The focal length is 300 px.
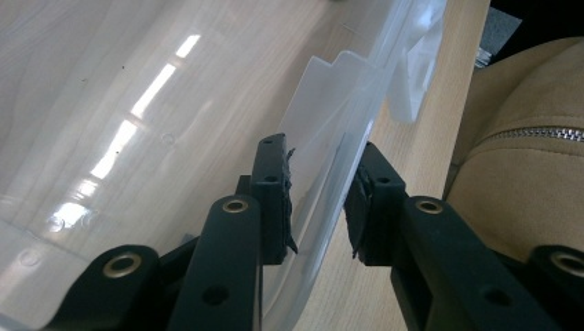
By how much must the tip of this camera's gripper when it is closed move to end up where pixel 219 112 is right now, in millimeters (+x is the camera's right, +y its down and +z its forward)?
(-48, -28, 74)

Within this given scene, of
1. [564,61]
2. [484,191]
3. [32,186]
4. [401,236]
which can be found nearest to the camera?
[401,236]

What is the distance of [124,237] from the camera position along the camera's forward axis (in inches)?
5.88

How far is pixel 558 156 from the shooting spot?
6.42 inches

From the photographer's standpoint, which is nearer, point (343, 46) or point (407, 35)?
point (407, 35)

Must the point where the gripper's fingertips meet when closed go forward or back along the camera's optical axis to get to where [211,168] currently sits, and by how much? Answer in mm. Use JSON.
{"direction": "forward", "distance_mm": 62}

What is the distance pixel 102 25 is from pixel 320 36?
0.141 meters

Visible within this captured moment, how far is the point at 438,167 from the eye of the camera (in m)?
0.208

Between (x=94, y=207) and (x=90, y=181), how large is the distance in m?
0.014

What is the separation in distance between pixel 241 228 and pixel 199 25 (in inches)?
6.89

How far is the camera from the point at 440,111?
0.223m

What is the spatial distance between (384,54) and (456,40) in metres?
0.212

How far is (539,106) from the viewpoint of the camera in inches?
7.34

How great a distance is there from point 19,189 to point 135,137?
2.27 inches

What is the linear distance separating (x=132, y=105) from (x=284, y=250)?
13.8 centimetres

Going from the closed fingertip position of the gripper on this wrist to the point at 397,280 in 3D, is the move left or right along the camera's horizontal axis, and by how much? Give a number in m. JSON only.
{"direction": "right", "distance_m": 0.023}

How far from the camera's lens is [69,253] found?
14.2 cm

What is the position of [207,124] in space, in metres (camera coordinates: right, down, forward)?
(-0.050, -0.024, 0.177)

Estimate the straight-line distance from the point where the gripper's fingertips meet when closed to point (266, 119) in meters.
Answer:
0.086

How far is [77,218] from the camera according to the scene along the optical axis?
14.7 cm

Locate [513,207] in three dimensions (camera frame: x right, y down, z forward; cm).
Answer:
(12.3, 2.3, 16.5)

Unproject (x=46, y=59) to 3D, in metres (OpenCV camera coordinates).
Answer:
(-0.138, -0.059, 0.166)

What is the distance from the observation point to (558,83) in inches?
7.49

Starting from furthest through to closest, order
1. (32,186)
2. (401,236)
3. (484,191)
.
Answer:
(484,191) → (32,186) → (401,236)

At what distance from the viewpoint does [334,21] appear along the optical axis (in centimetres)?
22.5

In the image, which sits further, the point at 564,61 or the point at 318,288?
the point at 564,61

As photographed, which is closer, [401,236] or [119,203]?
[401,236]
